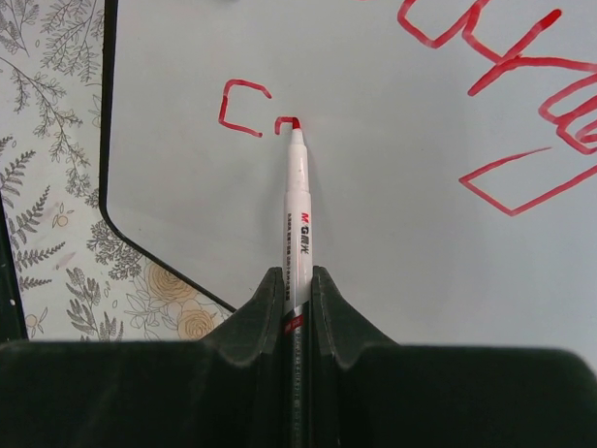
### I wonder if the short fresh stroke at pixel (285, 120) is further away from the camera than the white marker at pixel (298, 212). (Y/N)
Y.

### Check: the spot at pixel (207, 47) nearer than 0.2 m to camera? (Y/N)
Y.

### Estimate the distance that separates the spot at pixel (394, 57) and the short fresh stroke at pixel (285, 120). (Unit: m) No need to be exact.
0.05 m.

